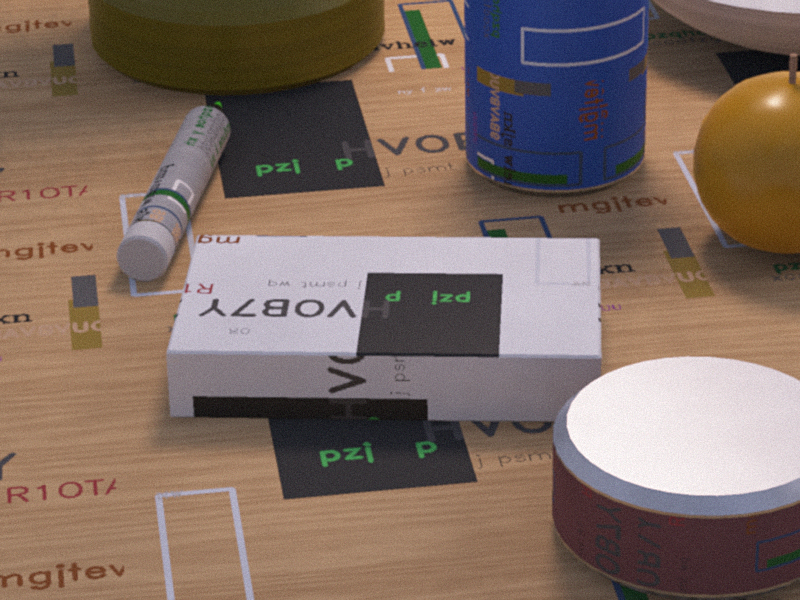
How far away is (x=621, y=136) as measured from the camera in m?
0.997

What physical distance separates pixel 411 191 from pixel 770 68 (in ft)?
0.581

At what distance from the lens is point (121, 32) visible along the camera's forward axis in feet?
3.579

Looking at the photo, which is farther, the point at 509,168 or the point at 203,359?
the point at 509,168

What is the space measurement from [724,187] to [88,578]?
0.271 metres

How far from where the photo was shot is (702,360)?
0.826 metres

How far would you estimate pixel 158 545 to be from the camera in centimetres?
80.8

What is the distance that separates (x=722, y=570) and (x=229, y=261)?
22.2cm

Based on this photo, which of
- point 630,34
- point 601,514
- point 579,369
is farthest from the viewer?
point 630,34

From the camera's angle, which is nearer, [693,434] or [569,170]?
[693,434]

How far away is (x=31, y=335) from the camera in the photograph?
36.22 inches

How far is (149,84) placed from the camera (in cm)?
109.6

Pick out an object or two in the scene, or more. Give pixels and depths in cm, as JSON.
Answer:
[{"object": "box", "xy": [385, 328], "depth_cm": 87.0}]

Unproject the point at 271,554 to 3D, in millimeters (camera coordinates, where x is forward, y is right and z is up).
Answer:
(802, -37, -73)

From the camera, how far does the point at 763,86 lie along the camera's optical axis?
0.942 m

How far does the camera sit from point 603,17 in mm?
969

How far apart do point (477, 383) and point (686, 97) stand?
0.258 meters

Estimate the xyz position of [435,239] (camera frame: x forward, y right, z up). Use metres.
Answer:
(0.923, 0.012, 0.020)
